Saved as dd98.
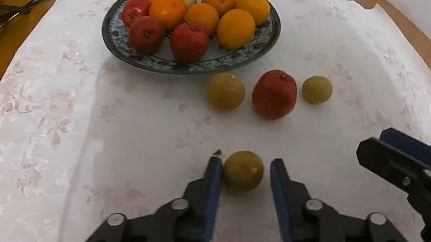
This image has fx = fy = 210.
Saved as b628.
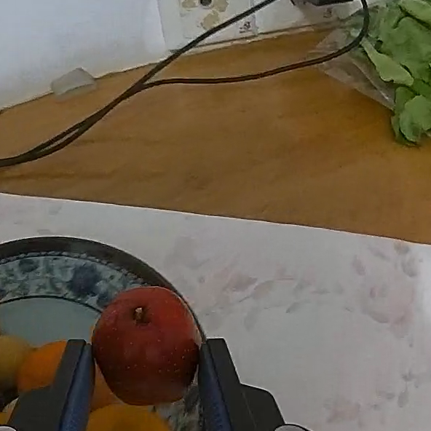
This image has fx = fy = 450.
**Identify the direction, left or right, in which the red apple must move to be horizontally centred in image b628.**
right

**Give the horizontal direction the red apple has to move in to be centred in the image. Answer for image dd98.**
right

